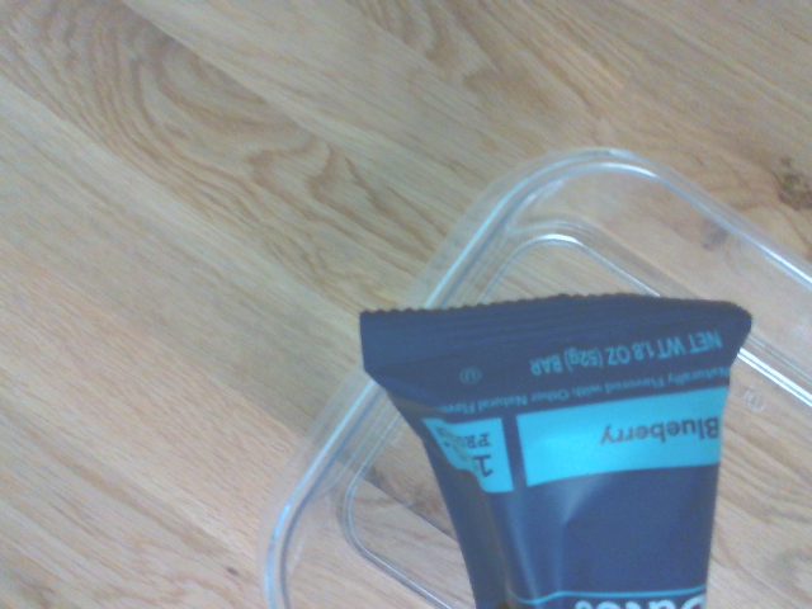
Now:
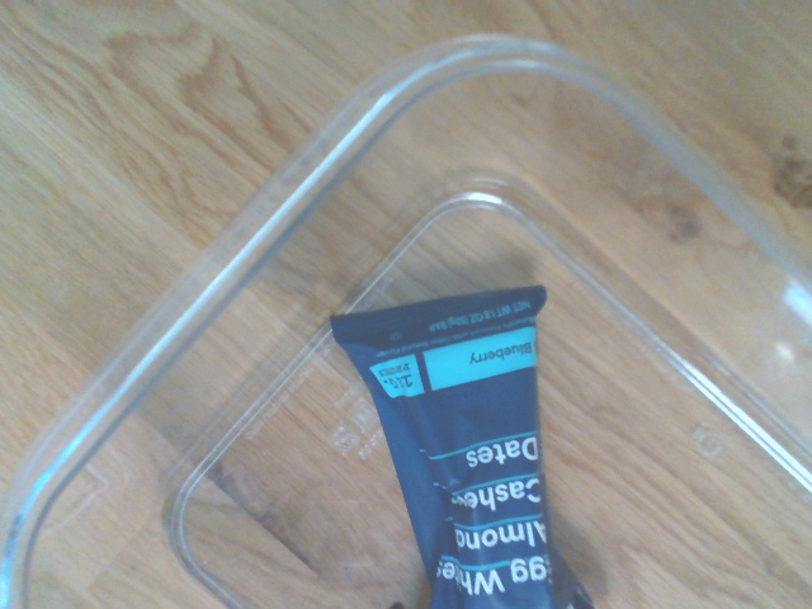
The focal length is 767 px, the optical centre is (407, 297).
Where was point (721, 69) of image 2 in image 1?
[725, 110]
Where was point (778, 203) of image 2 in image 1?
[784, 210]
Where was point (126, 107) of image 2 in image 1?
[267, 205]
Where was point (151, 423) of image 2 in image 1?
[319, 445]
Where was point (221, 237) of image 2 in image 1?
[352, 295]
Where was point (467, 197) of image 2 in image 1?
[540, 238]
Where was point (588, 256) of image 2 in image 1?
[639, 272]
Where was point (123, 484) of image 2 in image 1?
[304, 494]
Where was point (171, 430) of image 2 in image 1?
[335, 449]
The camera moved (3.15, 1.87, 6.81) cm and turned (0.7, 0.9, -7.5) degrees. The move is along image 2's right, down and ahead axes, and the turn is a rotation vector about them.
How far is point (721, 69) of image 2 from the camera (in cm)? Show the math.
Same point in image 1: (725, 110)
Lens distortion: small
With the camera's turn undone = (725, 110) rotated by (-0.7, -0.9, 7.5) degrees = (731, 163)
Parallax in y = 163 - 69 = 94 px
Pixels from centre = 163 - 297 = -134 px
Depth = (focal length * move down - pixels from centre * move ahead) / parallax = (767 * 1.87 - (-134) * 6.81) / 94 = (1434.29 - (-912.54)) / 94 = 2346.83 / 94 = 25.0 cm
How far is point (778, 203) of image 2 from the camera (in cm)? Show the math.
Same point in image 1: (784, 210)
Lens distortion: small
With the camera's turn undone = (784, 210) rotated by (-0.7, -0.9, 7.5) degrees = (776, 269)
Parallax in y = 269 - 203 = 66 px
Pixels from centre = 269 - 297 = -28 px
Depth = (focal length * move down - pixels from centre * move ahead) / parallax = (767 * 1.87 - (-28) * 6.81) / 66 = (1434.29 - (-190.68)) / 66 = 1624.97 / 66 = 24.6 cm
